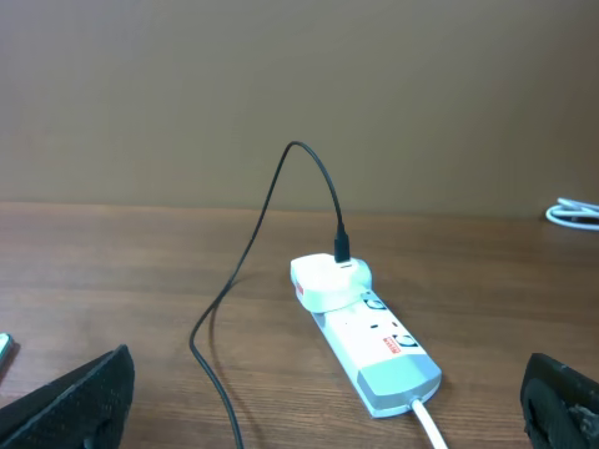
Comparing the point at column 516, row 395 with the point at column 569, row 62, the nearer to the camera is the point at column 516, row 395.
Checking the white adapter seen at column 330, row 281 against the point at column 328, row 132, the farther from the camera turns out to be the point at column 328, row 132.
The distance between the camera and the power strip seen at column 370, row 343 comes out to 0.334 m.
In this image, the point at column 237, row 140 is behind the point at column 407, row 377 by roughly 0.313 m.
